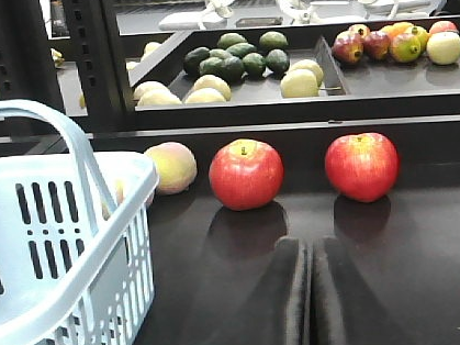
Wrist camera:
Give me the width of the apple located at 246,173, please. Measure in cm. -> I'd put it at 9.7 cm.
Looking at this photo, what's the depth of the apple located at 246,173 in cm? -> 68.6 cm or so.
